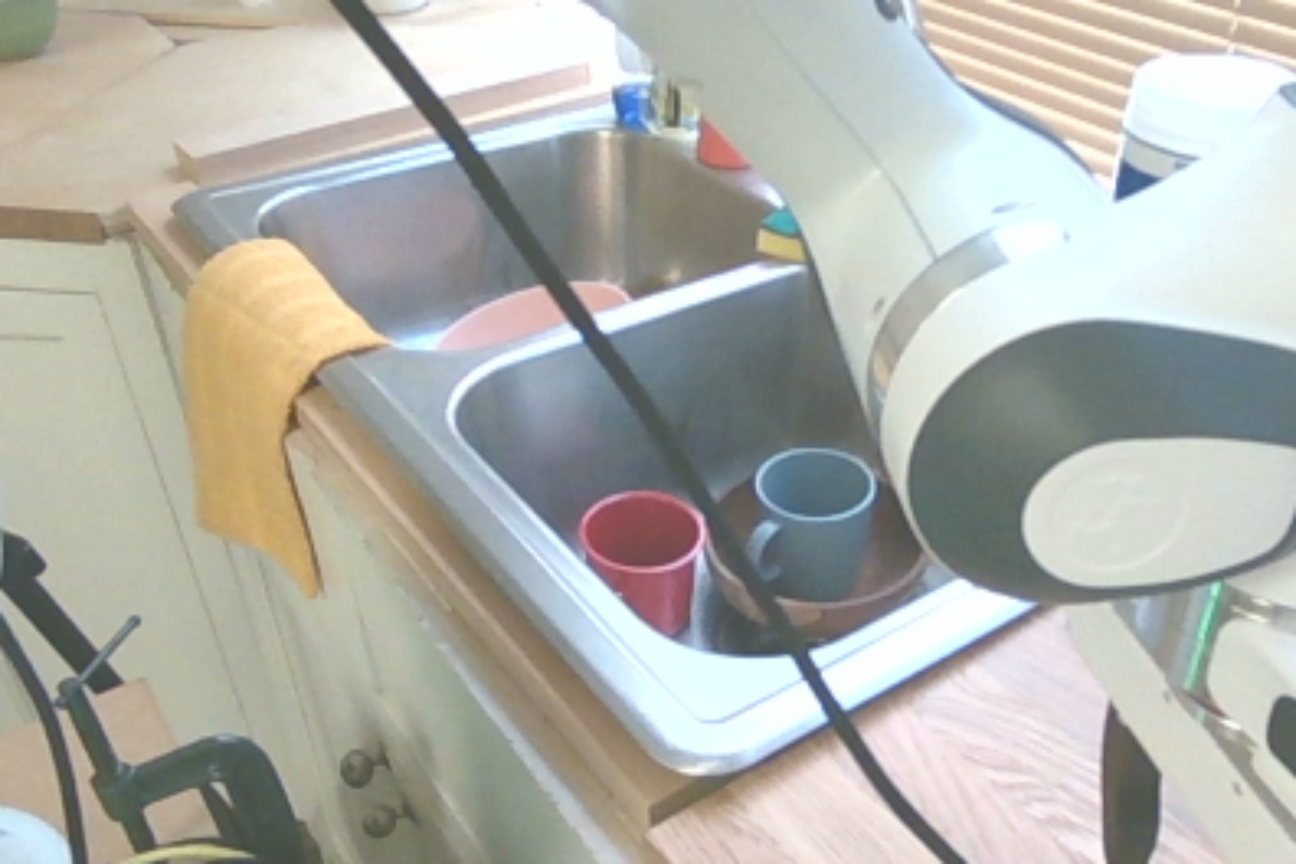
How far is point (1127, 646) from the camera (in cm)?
48.2
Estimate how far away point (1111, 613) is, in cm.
49.1
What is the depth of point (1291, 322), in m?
0.309
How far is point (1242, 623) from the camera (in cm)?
37.2
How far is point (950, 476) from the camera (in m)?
0.315
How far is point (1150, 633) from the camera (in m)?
0.411
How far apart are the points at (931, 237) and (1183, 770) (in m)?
0.221
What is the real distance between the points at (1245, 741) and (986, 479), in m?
0.172
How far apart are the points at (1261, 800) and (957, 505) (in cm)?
17.3
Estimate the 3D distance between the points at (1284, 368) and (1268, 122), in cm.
6.4
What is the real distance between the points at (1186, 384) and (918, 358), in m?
0.066
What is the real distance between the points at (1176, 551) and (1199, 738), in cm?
14.8
